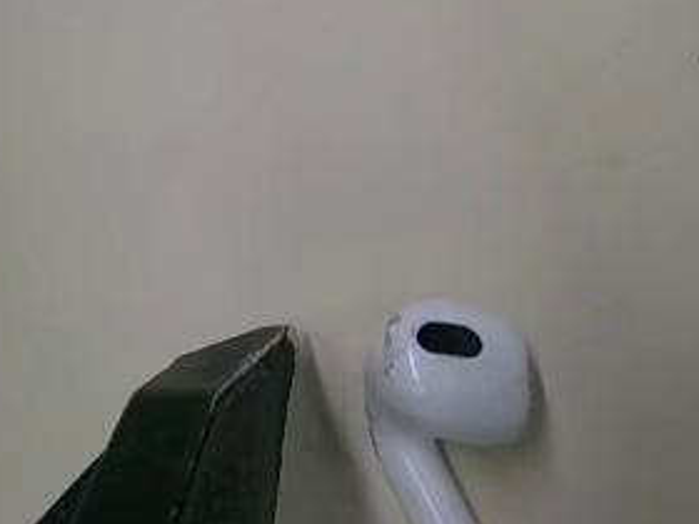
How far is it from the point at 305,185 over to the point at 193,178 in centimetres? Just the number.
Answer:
1.2
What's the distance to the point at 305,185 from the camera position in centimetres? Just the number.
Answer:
10.8
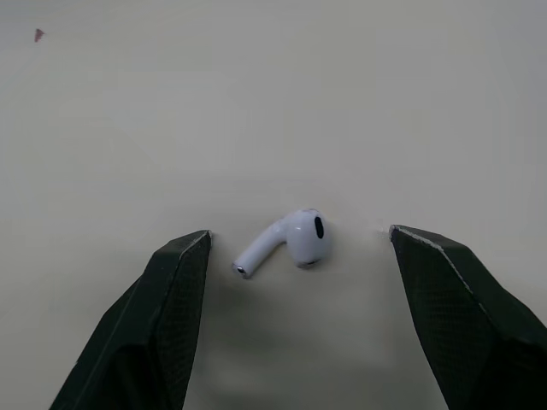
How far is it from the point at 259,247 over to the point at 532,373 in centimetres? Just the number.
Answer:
6.7
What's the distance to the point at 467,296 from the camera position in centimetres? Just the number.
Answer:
6.4
